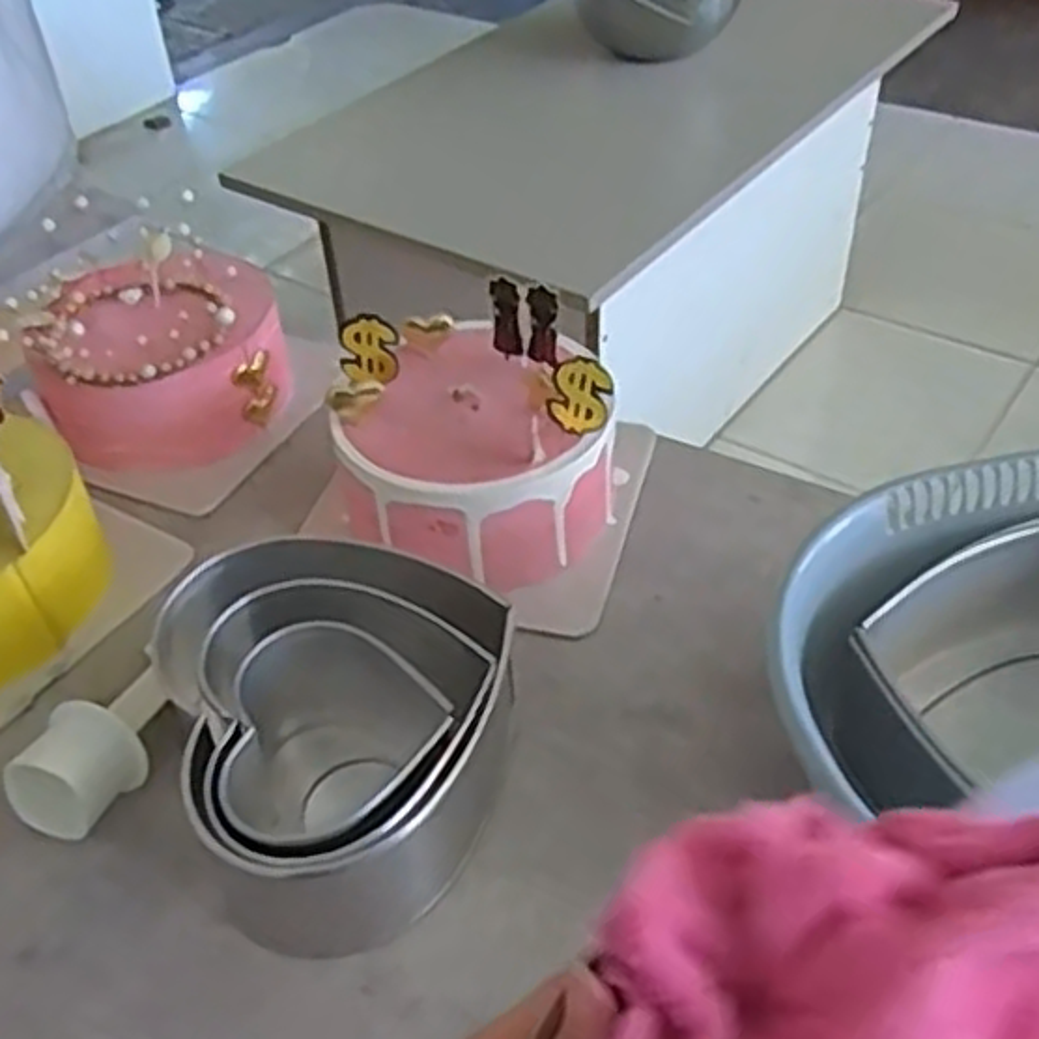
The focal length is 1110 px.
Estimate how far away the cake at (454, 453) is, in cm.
70.7
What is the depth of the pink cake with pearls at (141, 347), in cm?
80.8
